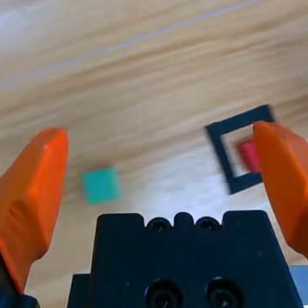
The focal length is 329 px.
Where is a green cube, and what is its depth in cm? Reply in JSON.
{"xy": [101, 185], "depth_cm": 41.9}
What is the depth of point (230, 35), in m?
0.487
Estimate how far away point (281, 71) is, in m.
0.482
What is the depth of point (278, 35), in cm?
48.8
